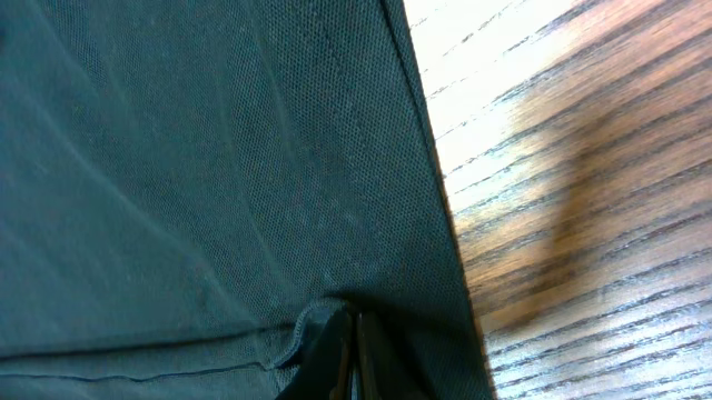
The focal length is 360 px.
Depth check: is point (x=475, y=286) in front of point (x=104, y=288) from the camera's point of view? yes
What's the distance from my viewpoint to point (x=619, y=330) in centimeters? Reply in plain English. 8.3 centimeters.
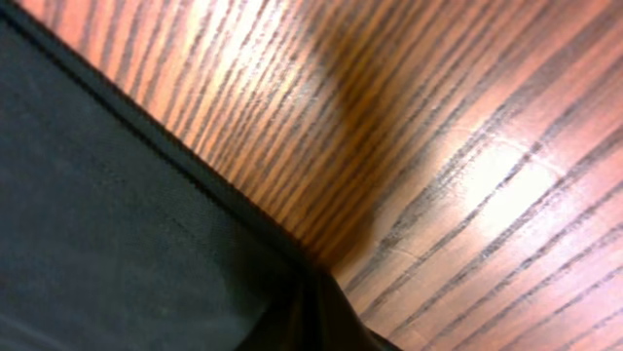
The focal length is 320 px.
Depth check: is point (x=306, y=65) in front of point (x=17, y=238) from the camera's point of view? yes
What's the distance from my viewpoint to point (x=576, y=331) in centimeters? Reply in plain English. 9.0 centimeters.
